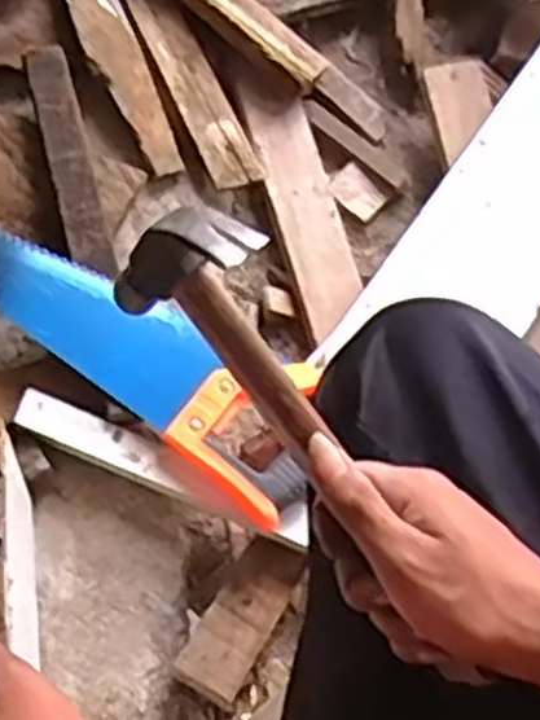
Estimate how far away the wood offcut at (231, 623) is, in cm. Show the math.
Edges: (285, 546), (198, 694)
True span ≈ 12.0 cm
Apparent span = √((285 - 198)² + (694 - 546)²) = 172 px
Focal length ≈ 1000 px
Distance from the camera = focal length × true span / apparent span = 1000 × 12.0 / 172 = 69.8 cm
